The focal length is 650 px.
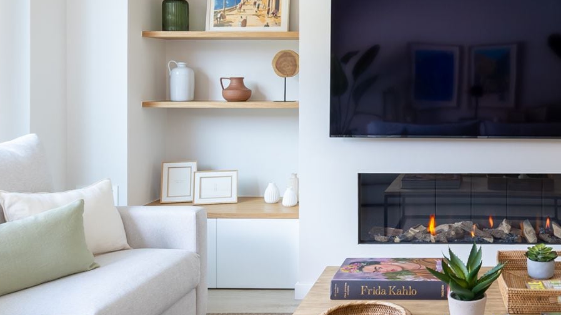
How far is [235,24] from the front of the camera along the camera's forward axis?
12.7 feet

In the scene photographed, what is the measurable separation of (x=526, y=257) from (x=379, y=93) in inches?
50.0

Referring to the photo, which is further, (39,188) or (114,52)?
(114,52)

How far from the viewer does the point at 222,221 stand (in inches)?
144

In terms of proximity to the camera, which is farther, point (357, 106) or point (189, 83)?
point (189, 83)

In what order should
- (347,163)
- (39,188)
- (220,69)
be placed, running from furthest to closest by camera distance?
(220,69) > (347,163) > (39,188)

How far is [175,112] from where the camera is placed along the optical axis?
4193mm

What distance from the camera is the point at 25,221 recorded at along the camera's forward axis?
2487 mm

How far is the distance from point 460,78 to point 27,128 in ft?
7.18

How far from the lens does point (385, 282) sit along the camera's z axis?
2199 mm

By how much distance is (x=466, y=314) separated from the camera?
182 cm

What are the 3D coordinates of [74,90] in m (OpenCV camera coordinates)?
(-1.09, -0.38, 3.78)

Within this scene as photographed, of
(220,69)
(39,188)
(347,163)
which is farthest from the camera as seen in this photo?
(220,69)

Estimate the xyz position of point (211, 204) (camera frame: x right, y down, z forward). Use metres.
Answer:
(-0.37, 0.26, 3.88)

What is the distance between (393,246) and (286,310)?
2.07 feet

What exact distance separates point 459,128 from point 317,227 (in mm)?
911

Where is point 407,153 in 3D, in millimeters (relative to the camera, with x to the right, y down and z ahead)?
(666, -18, 3360)

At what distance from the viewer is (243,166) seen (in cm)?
411

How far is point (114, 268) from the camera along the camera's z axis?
262 cm

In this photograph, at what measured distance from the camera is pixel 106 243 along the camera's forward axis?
2.86m

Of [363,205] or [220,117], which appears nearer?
[363,205]

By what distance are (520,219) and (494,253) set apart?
0.24 m

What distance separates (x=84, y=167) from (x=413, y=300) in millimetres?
2242
